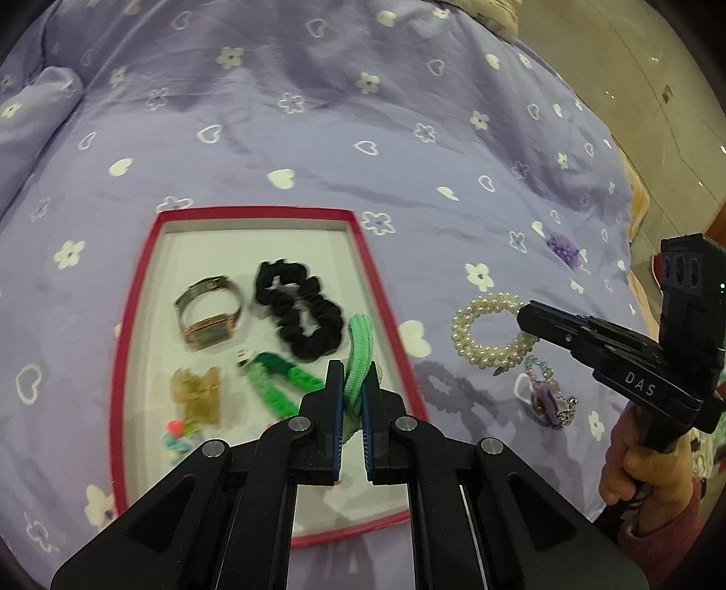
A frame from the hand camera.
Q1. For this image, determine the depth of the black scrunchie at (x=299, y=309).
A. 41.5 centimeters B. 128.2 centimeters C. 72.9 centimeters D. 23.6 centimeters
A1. D.

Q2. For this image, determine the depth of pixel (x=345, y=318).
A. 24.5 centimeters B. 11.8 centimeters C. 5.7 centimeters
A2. A.

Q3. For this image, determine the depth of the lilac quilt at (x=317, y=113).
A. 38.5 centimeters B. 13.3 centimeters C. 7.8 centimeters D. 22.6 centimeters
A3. A.

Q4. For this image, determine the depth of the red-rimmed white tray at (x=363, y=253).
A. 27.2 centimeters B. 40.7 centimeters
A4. A.

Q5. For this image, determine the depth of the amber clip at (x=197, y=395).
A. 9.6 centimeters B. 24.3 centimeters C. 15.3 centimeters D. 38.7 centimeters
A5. C.

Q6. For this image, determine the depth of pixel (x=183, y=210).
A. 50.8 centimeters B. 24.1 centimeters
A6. B.

